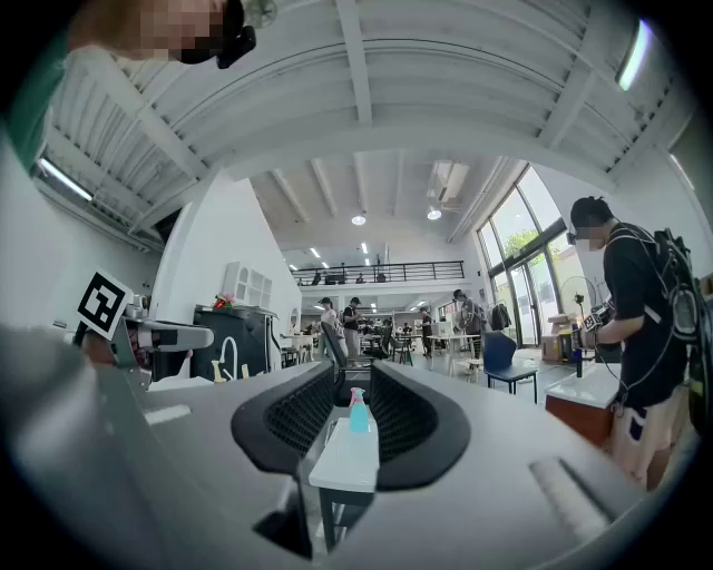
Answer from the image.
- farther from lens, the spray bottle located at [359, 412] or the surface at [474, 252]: The surface at [474, 252]
